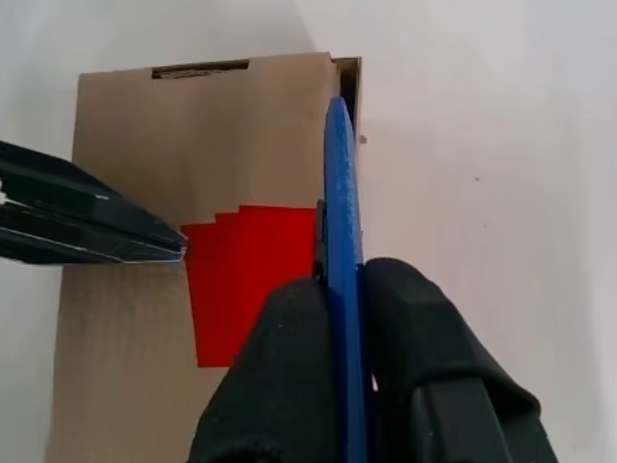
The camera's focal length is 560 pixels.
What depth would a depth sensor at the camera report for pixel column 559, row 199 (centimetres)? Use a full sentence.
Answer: Pixel column 559, row 199 appears at a camera distance of 22.5 cm.
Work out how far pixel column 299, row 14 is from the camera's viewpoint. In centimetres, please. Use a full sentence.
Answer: The camera is separated from pixel column 299, row 14 by 26.4 cm.
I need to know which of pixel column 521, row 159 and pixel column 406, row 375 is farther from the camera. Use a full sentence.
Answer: As for pixel column 521, row 159 and pixel column 406, row 375, the farther away is pixel column 521, row 159.
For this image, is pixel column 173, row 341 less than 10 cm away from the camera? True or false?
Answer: false
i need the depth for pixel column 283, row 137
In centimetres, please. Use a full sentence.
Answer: The distance between the camera and pixel column 283, row 137 comes out to 16.5 cm.
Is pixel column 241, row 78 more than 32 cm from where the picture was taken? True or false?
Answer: false
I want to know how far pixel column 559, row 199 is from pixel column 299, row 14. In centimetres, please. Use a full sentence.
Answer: Pixel column 559, row 199 and pixel column 299, row 14 sit about 14.6 cm from each other.
